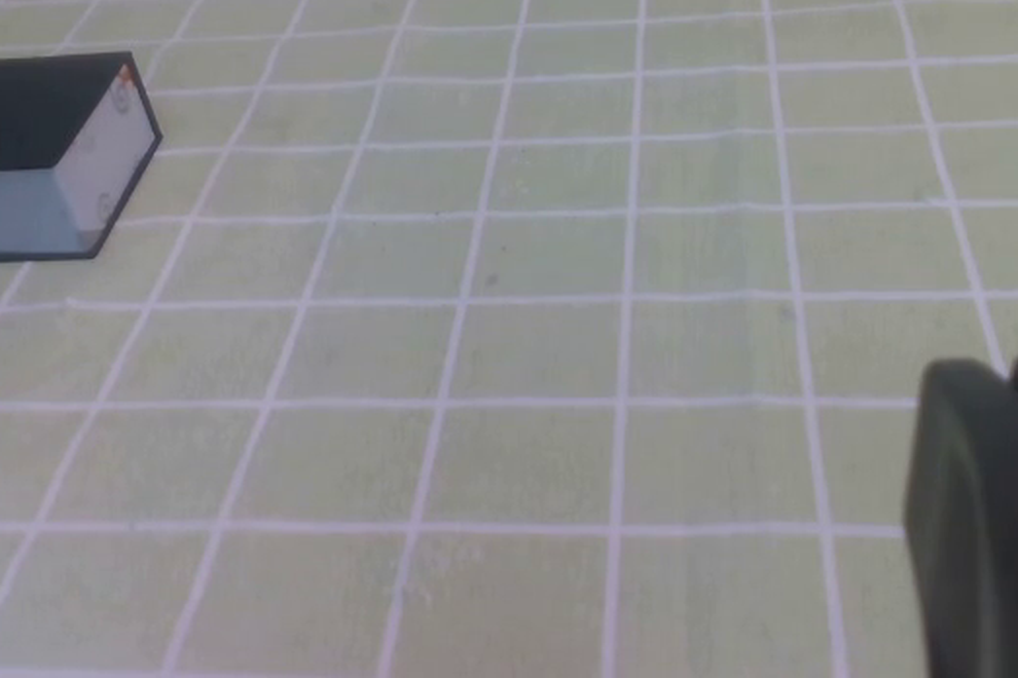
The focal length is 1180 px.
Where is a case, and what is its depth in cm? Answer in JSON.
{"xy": [28, 131], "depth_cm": 37.5}
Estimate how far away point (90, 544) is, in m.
0.297
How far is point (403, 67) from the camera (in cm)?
46.3
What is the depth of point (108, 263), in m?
0.383
